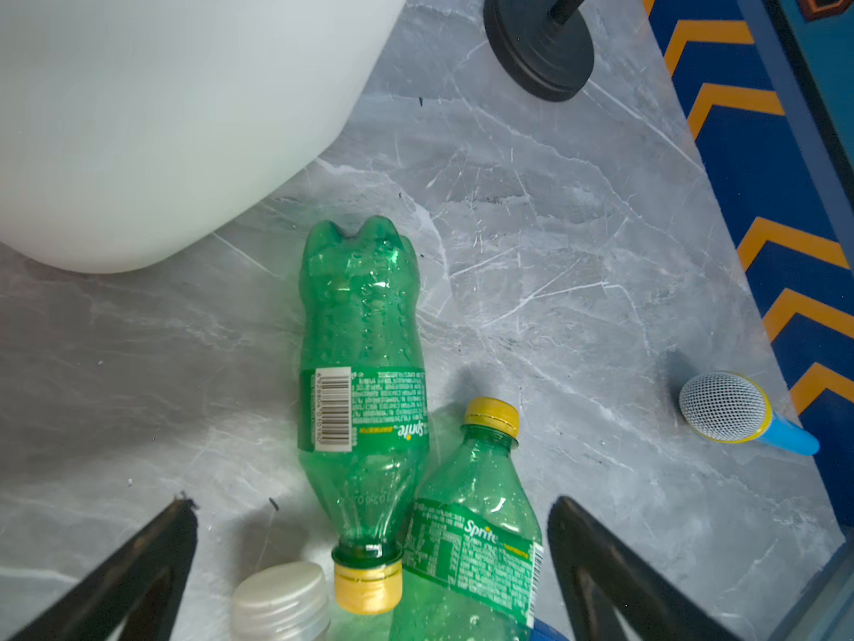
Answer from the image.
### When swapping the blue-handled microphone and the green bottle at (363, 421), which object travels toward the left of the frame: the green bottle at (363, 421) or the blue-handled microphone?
The blue-handled microphone

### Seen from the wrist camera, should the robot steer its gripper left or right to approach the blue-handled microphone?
Right

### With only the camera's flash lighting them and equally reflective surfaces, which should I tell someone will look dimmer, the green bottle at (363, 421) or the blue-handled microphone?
The blue-handled microphone

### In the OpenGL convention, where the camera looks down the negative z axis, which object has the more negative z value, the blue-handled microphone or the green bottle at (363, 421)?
The blue-handled microphone

